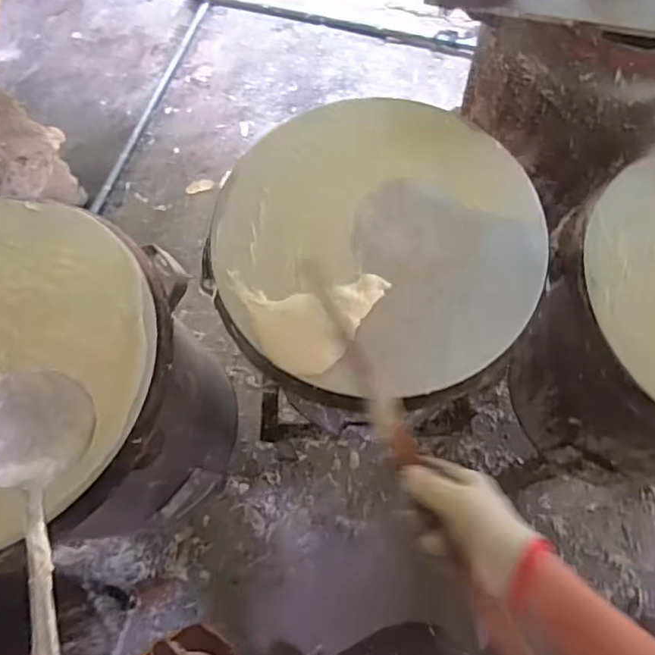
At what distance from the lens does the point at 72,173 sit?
5.309ft

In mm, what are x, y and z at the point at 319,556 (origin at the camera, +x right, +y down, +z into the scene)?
(-13, 505, 1338)

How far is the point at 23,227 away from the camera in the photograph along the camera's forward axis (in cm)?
68.4

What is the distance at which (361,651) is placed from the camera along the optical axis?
2.344 ft

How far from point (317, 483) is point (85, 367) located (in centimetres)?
84.3

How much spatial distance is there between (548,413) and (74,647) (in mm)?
795

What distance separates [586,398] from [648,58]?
0.453 metres

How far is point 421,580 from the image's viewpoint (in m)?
1.275

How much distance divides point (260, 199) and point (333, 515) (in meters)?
0.890

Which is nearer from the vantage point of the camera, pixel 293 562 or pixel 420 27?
pixel 293 562

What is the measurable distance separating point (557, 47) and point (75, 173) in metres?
1.397

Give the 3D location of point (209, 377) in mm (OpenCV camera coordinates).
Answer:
(-183, 76, 932)

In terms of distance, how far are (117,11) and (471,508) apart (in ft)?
6.908

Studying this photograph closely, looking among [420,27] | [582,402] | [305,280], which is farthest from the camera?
[420,27]

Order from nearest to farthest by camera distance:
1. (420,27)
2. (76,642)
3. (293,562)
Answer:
(76,642)
(293,562)
(420,27)

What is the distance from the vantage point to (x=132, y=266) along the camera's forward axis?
26.02 inches

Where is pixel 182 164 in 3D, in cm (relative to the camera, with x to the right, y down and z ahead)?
(-42.5, -48.7, 169.0)

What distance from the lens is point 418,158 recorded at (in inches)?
27.15

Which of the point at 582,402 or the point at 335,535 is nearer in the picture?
the point at 582,402

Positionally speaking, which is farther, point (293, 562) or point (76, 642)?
point (293, 562)

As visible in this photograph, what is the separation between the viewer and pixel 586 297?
2.093ft

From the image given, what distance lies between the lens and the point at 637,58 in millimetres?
672

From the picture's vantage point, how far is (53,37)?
1.942m
